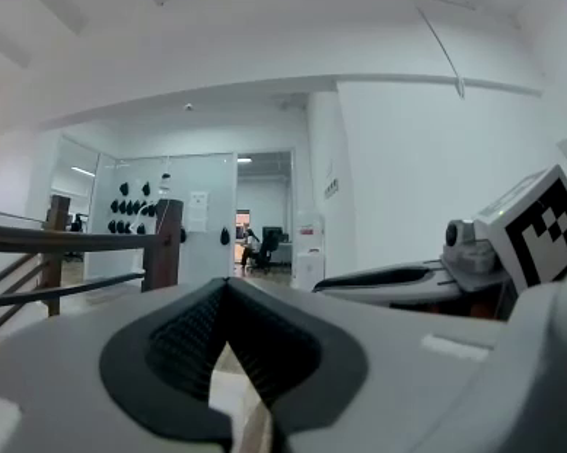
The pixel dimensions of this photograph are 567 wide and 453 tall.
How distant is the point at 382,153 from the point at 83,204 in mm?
4295

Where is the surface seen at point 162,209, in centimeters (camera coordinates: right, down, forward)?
(-82.3, -9.4, 135.3)

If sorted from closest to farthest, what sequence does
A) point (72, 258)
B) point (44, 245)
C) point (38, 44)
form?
point (44, 245)
point (38, 44)
point (72, 258)

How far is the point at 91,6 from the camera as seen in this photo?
1.039 metres

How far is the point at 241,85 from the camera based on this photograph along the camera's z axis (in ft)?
4.656

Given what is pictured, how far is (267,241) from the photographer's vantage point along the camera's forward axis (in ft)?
18.221

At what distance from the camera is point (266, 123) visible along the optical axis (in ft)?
10.398

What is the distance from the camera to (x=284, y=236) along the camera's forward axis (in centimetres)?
564.9

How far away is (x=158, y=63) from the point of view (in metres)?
1.354

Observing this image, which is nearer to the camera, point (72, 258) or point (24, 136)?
point (24, 136)

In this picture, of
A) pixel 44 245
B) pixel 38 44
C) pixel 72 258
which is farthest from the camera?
pixel 72 258

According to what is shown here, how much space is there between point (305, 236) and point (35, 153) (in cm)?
356.2

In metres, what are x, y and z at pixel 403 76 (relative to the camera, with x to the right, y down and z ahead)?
(0.984, -1.064, 1.394)

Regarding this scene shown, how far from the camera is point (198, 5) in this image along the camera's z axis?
1.342 meters

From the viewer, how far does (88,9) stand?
105.8 centimetres

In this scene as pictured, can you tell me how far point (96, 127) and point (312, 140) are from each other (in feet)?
11.425

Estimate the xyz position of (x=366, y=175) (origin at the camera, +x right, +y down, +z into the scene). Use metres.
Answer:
(0.561, -0.319, 1.445)

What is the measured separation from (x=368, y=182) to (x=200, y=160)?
8.681 ft

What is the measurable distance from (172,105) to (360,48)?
1682 mm

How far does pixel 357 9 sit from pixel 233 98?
140.4cm

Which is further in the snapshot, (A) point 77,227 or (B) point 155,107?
(A) point 77,227

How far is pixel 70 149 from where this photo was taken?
2222mm

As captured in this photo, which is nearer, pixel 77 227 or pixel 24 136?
pixel 24 136
